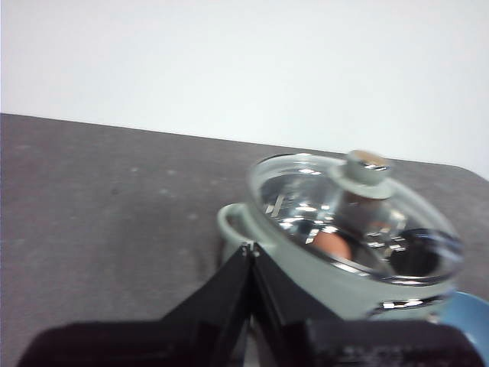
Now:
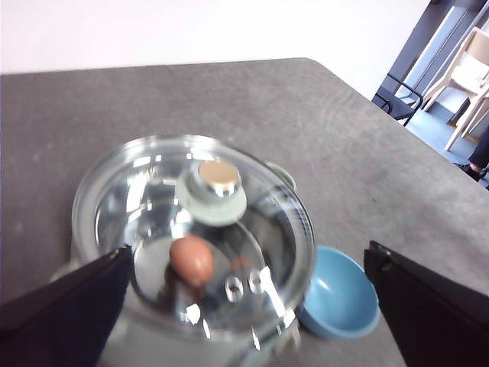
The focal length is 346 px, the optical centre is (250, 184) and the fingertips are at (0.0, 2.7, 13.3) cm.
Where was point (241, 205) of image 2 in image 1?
[388, 190]
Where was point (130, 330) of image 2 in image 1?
[279, 247]
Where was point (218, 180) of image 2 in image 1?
[370, 160]
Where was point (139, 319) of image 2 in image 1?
[289, 238]
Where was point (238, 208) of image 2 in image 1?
[384, 191]
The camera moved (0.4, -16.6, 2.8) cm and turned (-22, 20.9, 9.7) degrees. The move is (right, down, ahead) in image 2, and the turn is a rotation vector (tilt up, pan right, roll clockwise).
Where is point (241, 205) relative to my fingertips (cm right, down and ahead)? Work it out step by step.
Match in image 1: (388, 190)
Lens distortion: small
Without the rotation = (388, 190) rotated by (22, -20.9, -9.7) degrees = (247, 42)
Disparity in y = 42 − 205 = -163 px
Pixels from centre = 42 − 184 = -142 px
Depth = (focal length × move down − pixels from centre × move ahead) ÷ disparity = (346 × (-16.6) − (-142) × 2.8) ÷ (-163) = (-5743.6 − (-397.6)) ÷ (-163) = -5346 ÷ (-163) = 32.8 cm
Right of the camera = (x − centre x) × depth ÷ focal length = (241 − 250) × 32.8 ÷ 346 = -0.9 cm
Down from the camera = (y − centre y) × depth ÷ focal length = (205 − 184) × 32.8 ÷ 346 = 2.0 cm
Offset = (right, down, depth) − fingertips = (-0.9, 2.0, 32.8) − (0.0, 2.7, 13.3) = (-0.9, -0.7, 19.5) cm
Between the fingers? no
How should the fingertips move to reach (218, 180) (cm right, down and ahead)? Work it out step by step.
Match in image 1: (370, 160)
Lens distortion: small
Without the rotation = (370, 160) rotated by (22, -20.9, -9.7) degrees = (226, 9)
Disparity in y = 9 − 180 = -171 px
Pixels from centre = 9 − 184 = -175 px
Depth = (focal length × move down − pixels from centre × move ahead) ÷ disparity = (346 × (-16.6) − (-175) × 2.8) ÷ (-171) = (-5743.6 − (-490)) ÷ (-171) = -5253.6 ÷ (-171) = 30.7 cm
Right of the camera = (x − centre x) × depth ÷ focal length = (218 − 250) × 30.7 ÷ 346 = -2.8 cm
Down from the camera = (y − centre y) × depth ÷ focal length = (180 − 184) × 30.7 ÷ 346 = -0.4 cm
Offset = (right, down, depth) − fingertips = (-2.8, -0.4, 30.7) − (0.0, 2.7, 13.3) = (-2.8, -3.1, 17.4) cm
Between the fingers? no
